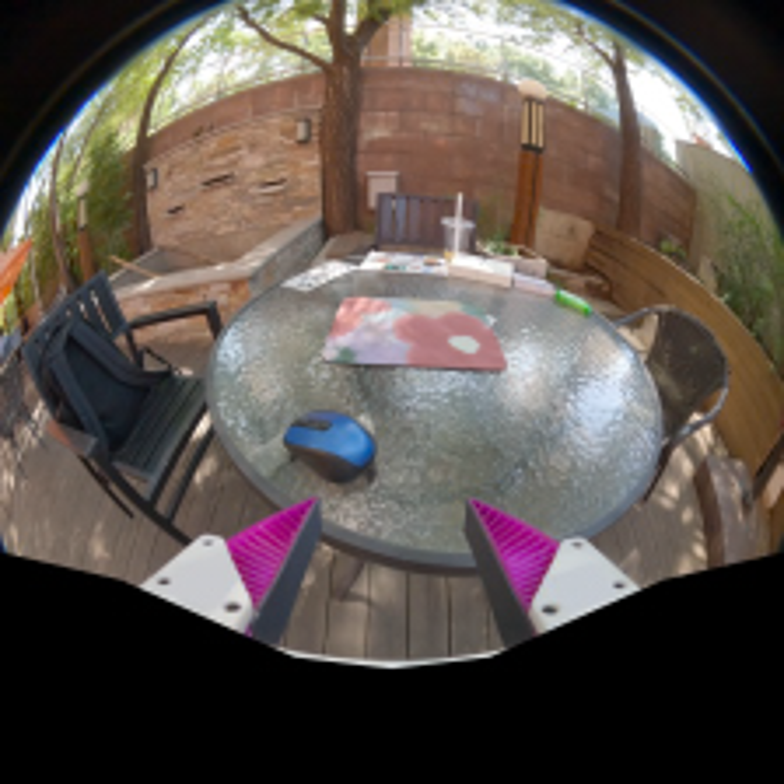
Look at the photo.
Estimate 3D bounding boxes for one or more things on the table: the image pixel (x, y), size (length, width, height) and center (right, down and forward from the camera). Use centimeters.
1. blue computer mouse: [334, 446]; [8.4, 4.9, 3.3]; [-5.7, 5.1, 27.6] cm

